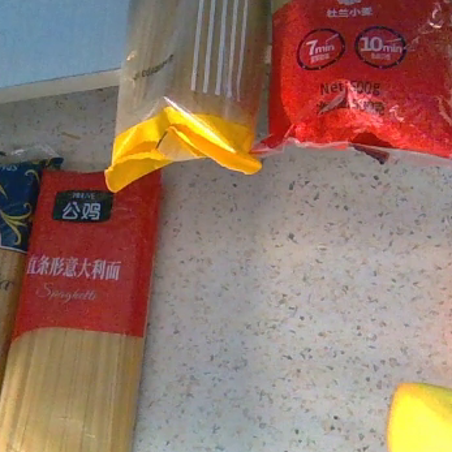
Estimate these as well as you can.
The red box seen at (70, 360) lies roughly 8.1 in from the fingertips.
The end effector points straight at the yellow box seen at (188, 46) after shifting 0.2 in right and 1.6 in up.
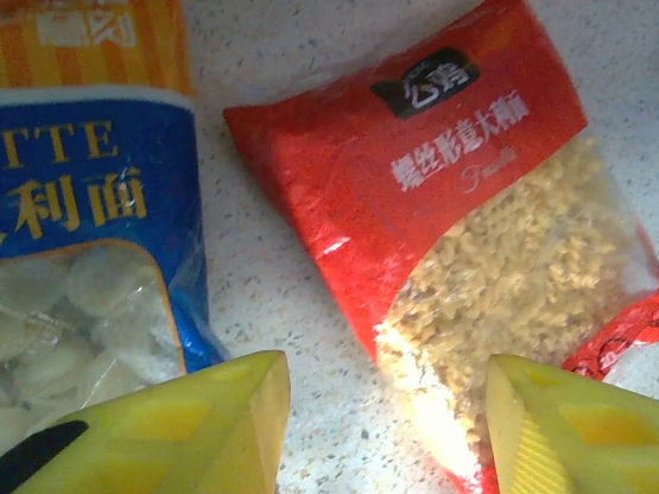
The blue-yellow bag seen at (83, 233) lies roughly 3.9 in from the fingertips.
